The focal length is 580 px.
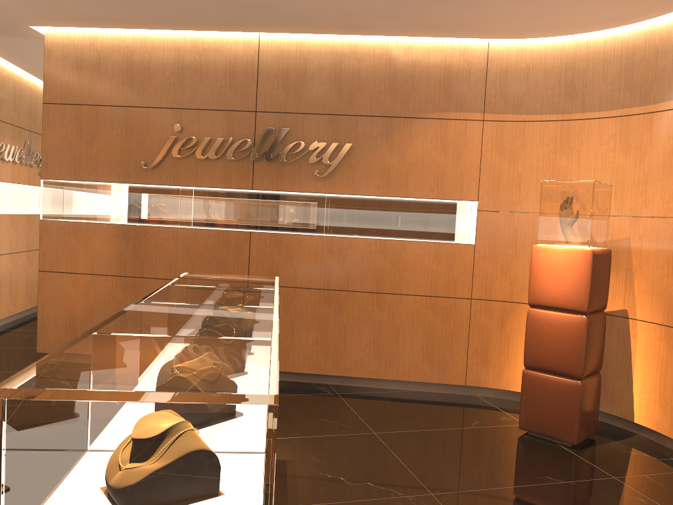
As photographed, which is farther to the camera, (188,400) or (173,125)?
(173,125)

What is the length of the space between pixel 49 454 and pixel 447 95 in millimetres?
4864

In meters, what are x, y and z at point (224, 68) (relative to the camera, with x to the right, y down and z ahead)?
(-1.07, -1.76, 5.58)

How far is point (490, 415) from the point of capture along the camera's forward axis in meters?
5.03

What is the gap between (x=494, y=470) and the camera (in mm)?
3890

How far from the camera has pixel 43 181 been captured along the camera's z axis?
5.81 metres

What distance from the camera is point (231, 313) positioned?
7.46 ft

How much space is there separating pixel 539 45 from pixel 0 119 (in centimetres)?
629

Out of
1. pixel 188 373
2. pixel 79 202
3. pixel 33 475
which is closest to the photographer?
pixel 33 475

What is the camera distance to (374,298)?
18.3 ft

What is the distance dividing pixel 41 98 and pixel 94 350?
26.4ft

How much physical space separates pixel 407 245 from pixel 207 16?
271cm

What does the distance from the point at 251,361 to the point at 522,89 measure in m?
4.59

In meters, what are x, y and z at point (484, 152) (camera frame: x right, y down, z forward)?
(1.38, -0.92, 5.41)

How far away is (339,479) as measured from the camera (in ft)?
11.9

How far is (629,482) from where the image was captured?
12.5 ft

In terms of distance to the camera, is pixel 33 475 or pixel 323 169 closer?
pixel 33 475

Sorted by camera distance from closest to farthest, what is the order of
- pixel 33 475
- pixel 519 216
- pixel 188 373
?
pixel 33 475 < pixel 188 373 < pixel 519 216

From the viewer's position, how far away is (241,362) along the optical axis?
60.6 inches

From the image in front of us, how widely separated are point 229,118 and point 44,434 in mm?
4694

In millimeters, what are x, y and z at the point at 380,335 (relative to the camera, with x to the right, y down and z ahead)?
(419, 790, 5585)

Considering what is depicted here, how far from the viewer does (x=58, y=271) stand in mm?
5835

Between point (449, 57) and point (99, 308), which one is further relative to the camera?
point (99, 308)
